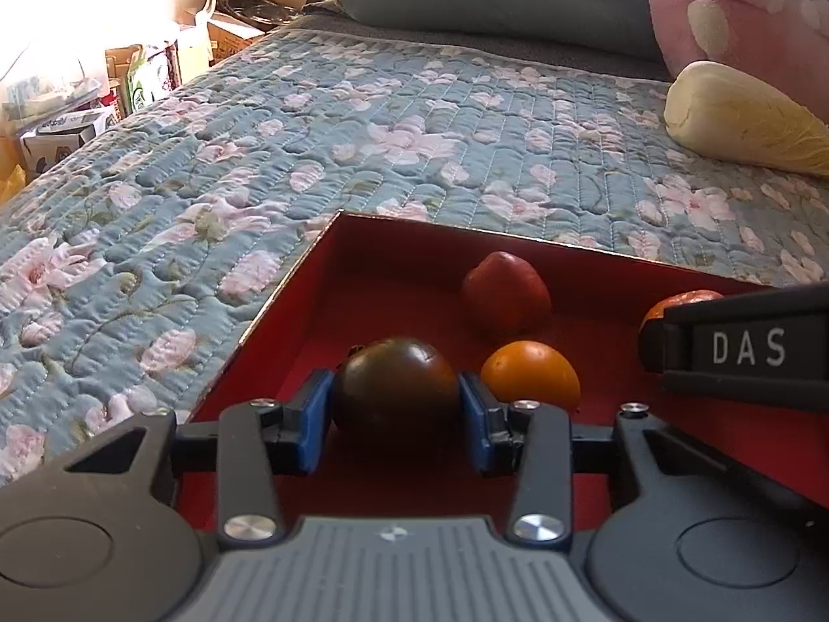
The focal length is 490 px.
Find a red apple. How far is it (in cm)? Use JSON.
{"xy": [506, 291], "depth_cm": 17.9}
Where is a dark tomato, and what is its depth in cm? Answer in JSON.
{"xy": [396, 395], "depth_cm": 12.9}
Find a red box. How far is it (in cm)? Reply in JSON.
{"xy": [292, 283], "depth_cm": 17.5}
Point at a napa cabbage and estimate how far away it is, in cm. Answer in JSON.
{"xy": [748, 121], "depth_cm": 31.5}
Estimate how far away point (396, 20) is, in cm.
60.5
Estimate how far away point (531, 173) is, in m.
0.30
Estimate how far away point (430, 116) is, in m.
0.37
